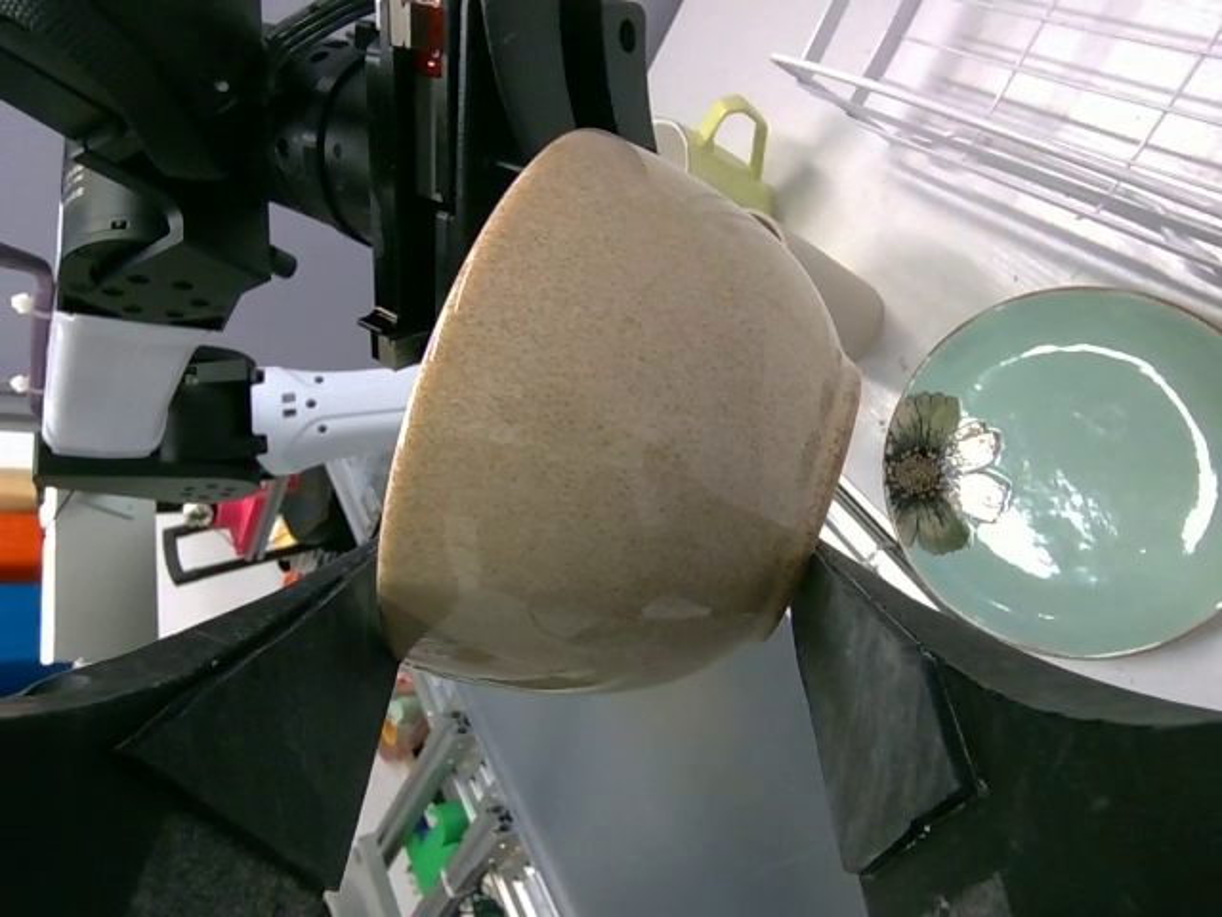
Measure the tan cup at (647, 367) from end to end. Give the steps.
Physical size ≈ 9.1 cm
Edge pixels: (540, 689), (707, 187)
Size in the image = sqrt((707 - 540)^2 + (689 - 187)^2) = 529 px
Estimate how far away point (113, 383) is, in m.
0.349
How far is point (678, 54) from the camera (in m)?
0.668
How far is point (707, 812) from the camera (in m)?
0.591
